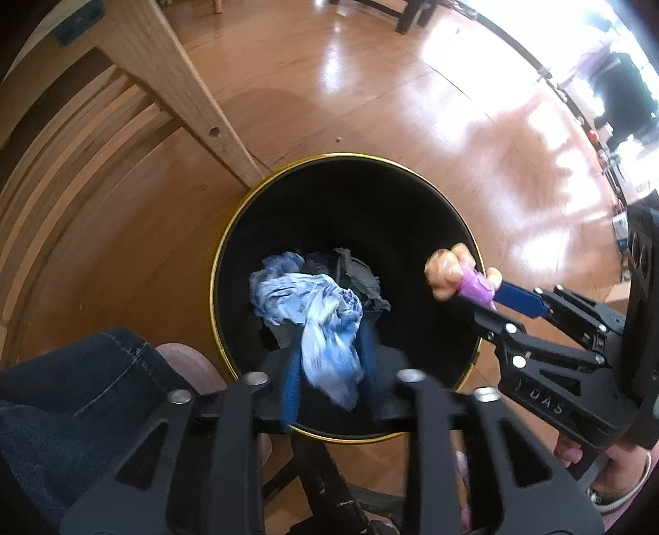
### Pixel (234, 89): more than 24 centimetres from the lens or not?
yes

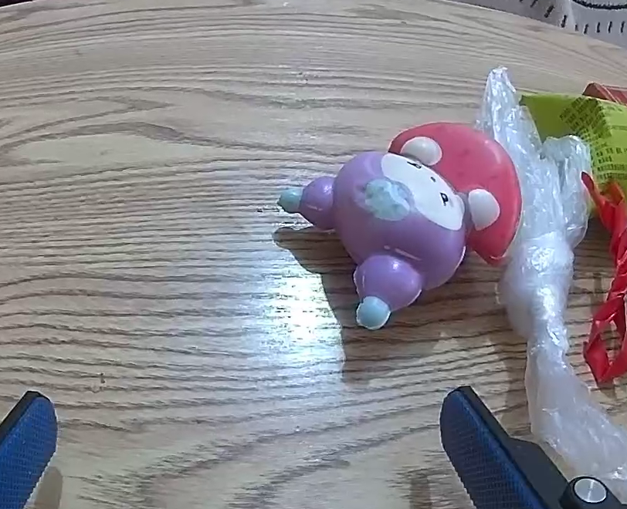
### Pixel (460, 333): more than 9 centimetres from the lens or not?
yes

